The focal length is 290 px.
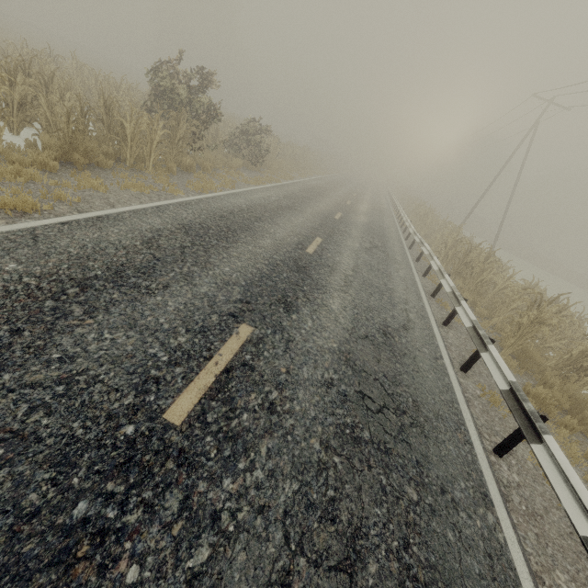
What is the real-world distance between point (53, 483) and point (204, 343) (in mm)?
1811

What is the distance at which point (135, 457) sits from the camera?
7.40ft

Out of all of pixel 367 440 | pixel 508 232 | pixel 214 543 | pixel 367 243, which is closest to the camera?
pixel 214 543

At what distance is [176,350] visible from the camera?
3.30 m

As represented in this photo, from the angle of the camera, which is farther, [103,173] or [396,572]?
[103,173]

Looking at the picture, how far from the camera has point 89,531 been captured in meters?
1.83

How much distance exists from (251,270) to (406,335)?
343 cm

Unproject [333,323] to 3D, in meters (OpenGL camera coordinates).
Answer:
(0.70, -0.53, -5.18)

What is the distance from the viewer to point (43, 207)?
5.06m

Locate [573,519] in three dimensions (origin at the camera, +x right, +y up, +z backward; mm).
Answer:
(2676, -2158, -2812)

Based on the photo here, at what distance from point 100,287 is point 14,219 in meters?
2.34

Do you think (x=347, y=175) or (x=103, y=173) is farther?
(x=347, y=175)

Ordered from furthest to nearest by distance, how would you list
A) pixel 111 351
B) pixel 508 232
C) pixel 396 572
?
pixel 508 232 > pixel 111 351 > pixel 396 572

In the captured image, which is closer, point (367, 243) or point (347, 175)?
point (367, 243)

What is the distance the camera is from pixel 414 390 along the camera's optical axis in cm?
454

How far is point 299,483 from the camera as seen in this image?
2.59m

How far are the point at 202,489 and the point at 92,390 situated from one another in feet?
4.20

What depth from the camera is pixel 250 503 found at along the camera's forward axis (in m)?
2.31

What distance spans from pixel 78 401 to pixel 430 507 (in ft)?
11.3

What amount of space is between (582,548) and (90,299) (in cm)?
662

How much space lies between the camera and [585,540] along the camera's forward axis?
8.70 feet

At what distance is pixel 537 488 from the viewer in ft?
13.5

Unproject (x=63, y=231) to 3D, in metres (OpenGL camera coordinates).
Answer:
(-3.55, 0.97, -4.54)
